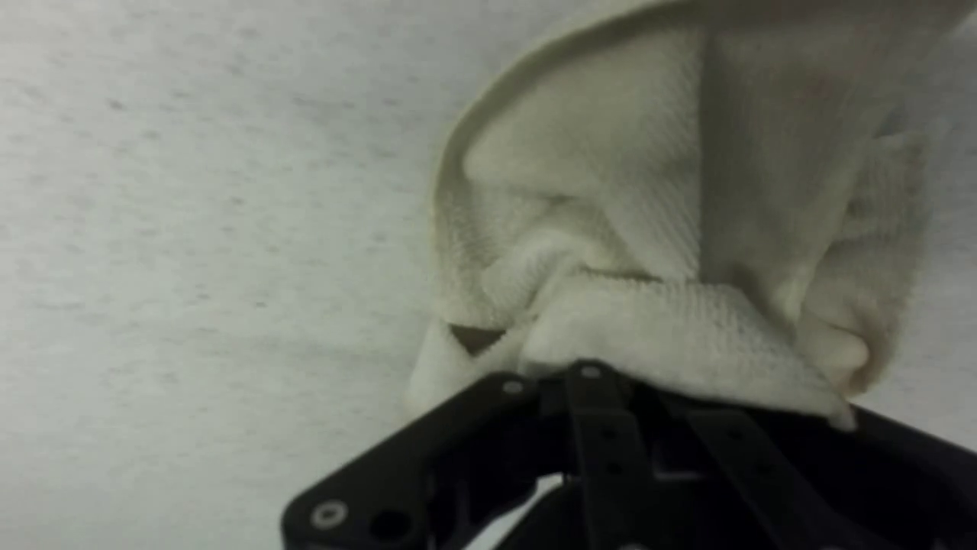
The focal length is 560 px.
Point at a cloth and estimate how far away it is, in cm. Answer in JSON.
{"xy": [680, 212], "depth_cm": 13.8}
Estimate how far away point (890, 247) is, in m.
0.161
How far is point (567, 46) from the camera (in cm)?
13.0
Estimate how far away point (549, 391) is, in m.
0.128
